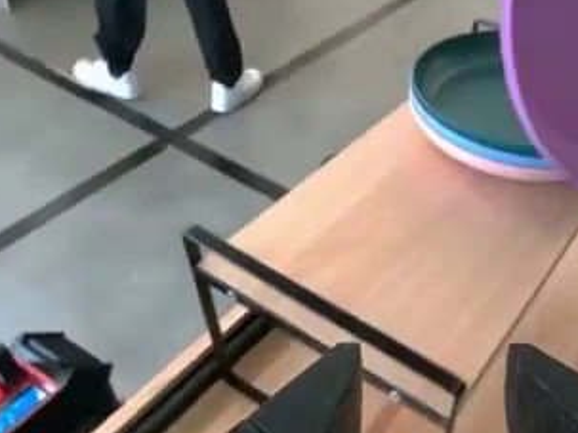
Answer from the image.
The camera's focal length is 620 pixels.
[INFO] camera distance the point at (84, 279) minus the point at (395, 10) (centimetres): -130
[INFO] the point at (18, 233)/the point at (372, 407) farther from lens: point at (18, 233)
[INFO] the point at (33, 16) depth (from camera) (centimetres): 316
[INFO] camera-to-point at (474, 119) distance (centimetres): 50
